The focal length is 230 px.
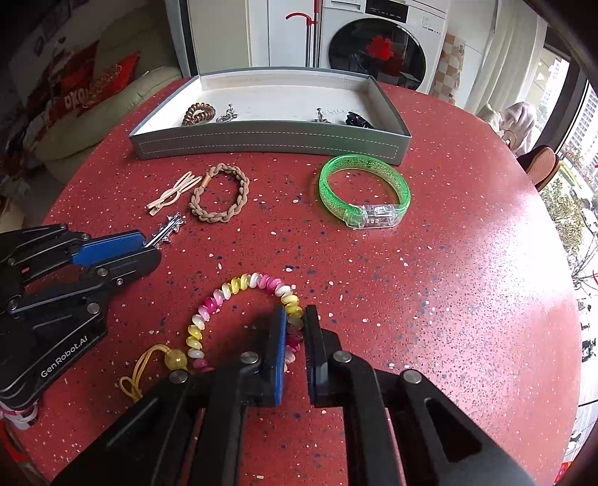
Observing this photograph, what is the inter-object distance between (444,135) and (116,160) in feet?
1.497

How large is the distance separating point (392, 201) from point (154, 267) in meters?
0.187

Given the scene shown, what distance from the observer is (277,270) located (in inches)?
5.62

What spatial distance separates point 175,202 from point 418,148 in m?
0.263

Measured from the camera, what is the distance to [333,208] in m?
0.159

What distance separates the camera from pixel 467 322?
123 mm

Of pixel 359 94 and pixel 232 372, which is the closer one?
pixel 232 372

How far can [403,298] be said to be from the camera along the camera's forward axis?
134mm

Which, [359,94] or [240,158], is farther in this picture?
[359,94]

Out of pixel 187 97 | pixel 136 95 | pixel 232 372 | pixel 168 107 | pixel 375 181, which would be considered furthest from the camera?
pixel 136 95

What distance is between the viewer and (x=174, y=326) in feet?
0.405

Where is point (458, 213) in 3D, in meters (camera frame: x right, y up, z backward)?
(0.155, 0.039, -0.171)

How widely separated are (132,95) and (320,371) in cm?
100.6

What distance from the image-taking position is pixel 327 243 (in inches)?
6.00

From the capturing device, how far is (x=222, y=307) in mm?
131

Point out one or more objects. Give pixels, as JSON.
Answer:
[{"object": "yellow cord charm", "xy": [176, 359]}]

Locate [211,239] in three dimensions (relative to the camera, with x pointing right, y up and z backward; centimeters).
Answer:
(-5.7, 1.1, -15.4)

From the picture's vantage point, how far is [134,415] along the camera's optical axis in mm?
41
